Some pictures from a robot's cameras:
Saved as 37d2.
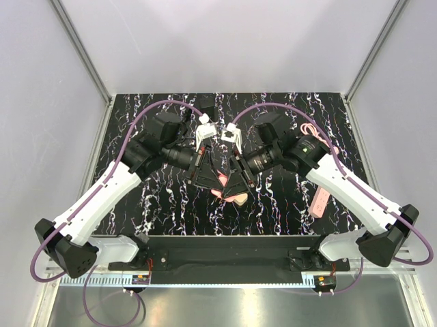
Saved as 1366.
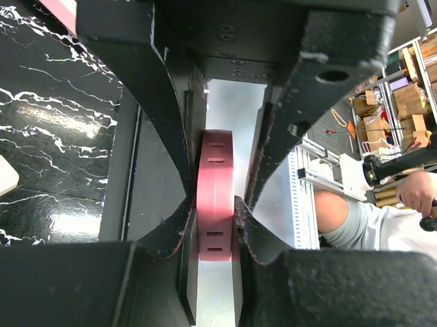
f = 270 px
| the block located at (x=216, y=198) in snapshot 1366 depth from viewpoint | 118 millimeters. |
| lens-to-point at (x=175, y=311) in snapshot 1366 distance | 69 millimeters. |
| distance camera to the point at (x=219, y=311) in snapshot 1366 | 505 millimeters. |
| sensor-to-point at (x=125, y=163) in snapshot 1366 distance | 461 millimeters. |
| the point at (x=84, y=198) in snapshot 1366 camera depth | 396 millimeters. |
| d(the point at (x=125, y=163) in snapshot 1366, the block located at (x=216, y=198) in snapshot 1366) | 380 millimeters. |
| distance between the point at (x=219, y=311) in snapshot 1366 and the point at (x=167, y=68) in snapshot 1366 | 526 millimeters. |
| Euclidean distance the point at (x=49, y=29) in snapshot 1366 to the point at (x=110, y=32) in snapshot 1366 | 474 millimeters. |
